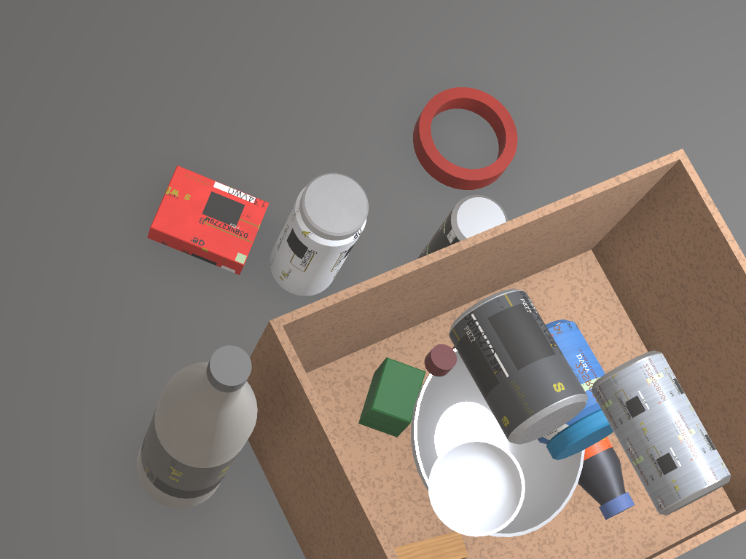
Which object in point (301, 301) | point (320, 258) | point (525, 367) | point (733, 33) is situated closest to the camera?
point (525, 367)

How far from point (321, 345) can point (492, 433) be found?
0.195m

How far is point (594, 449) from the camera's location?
1.473 metres

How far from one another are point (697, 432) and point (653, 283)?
233 mm

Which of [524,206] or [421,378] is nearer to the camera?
[421,378]

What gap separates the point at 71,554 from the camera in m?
1.381

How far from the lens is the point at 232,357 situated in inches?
45.54

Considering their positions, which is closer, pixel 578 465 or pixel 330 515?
pixel 330 515

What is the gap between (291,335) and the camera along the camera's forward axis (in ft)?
4.291

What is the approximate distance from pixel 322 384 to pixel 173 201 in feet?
0.706

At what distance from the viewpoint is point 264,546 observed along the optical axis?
1.422 meters

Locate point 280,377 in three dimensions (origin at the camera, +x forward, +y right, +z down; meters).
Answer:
(1.289, -0.073, 0.077)

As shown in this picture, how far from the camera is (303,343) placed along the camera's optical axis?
1356 millimetres

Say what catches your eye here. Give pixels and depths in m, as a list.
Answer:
- can (660, 432): 1.306 m
- bottle (198, 429): 1.224 m

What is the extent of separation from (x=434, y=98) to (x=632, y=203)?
0.233 m

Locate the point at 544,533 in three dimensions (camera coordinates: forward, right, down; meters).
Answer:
(1.481, 0.156, 0.231)

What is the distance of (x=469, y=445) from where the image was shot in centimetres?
138.6

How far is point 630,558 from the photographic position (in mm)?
1492
